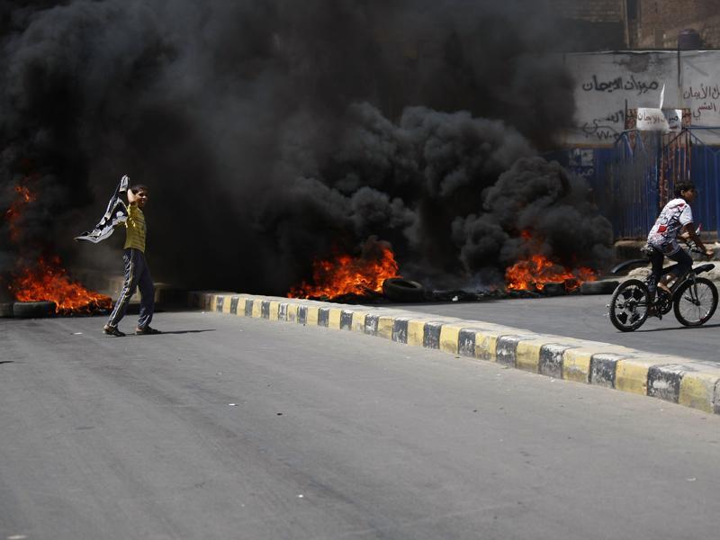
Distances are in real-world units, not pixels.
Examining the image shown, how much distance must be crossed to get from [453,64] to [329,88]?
17.2 ft

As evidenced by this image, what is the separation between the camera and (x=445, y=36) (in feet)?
83.6

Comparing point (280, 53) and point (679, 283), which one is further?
point (280, 53)

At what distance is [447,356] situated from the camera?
7.80m

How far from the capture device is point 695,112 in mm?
25625

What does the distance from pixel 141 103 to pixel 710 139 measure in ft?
44.9

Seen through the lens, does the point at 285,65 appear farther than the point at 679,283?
Yes

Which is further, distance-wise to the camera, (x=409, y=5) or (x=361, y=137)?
(x=409, y=5)

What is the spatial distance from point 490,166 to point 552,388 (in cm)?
1514

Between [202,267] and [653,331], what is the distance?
11.7m

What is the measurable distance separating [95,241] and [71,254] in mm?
10625

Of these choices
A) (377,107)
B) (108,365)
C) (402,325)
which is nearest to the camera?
(108,365)

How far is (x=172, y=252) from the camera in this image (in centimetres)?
1988

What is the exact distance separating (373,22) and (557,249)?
838cm

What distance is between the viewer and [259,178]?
732 inches

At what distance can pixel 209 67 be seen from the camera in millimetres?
18734

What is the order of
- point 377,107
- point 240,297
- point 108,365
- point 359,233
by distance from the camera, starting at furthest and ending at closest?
1. point 377,107
2. point 359,233
3. point 240,297
4. point 108,365

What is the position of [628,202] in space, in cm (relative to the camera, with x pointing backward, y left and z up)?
(-1908, -509, 127)

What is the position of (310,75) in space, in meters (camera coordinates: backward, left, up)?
(-21.14, 1.03, 4.09)

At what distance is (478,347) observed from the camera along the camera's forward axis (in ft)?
25.0

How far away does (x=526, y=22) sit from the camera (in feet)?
83.0

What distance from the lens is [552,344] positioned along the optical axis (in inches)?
268

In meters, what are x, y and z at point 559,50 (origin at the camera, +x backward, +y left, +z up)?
(-25.91, -5.13, 5.64)
